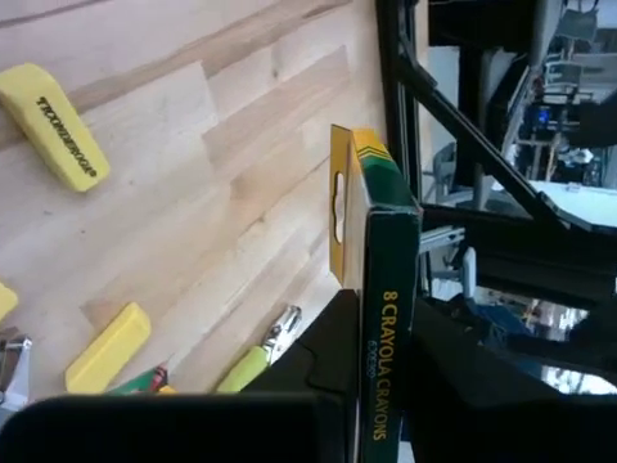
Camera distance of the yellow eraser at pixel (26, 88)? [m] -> 0.177 metres
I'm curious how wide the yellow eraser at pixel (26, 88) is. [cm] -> 2.4 centimetres
